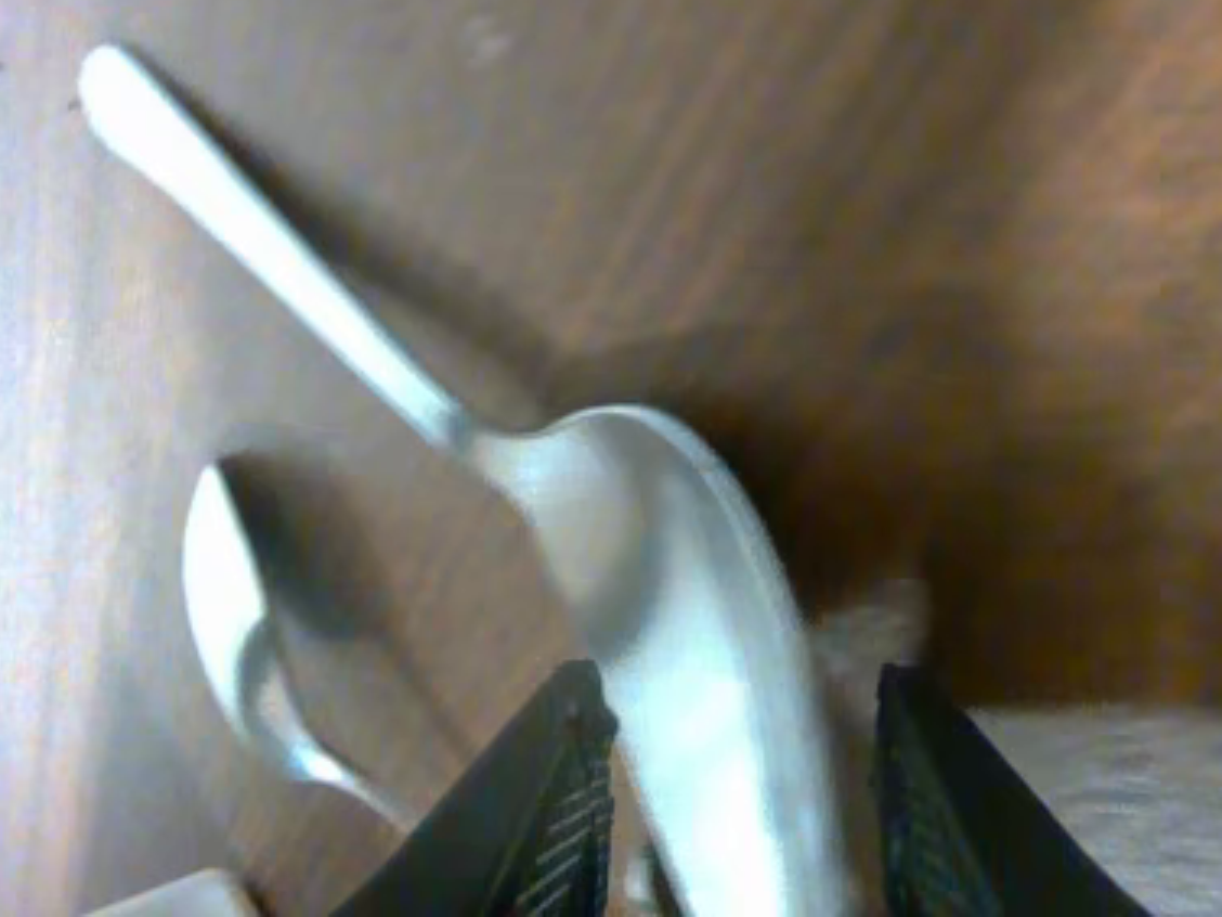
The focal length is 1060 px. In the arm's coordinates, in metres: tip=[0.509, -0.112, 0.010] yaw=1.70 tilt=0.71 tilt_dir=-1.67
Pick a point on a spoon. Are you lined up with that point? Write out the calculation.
Spoon: pixel (219, 573)
Going straight down, the gripper lands at: (772, 686)
Offset right in the image ≈ -0.123 m
Offset up in the image ≈ -0.033 m (measured parallel to the ground, though from here the point appears above the landing spot)
Image right, in the arm's axes = (cos(yaw), sin(yaw)) = (cos(1.70), sin(1.70)) = (-0.129, 0.992)
Image up, in the arm's axes = (-sin(yaw), cos(yaw)) = (-0.992, -0.129)
Move = offset right × image right + offset up × image up = -0.123 × (-0.129, 0.992) + (-0.033) × (-0.992, -0.129) = (0.049, -0.118) m
Target = tip + move = (0.509, -0.112) + (0.049, -0.118) = (0.558, -0.230) m
Length of the move = √(0.049² + (-0.118)²) = 0.128 m
Lined up (within 0.02 m)? 0.128 ≥ 0.02, so no
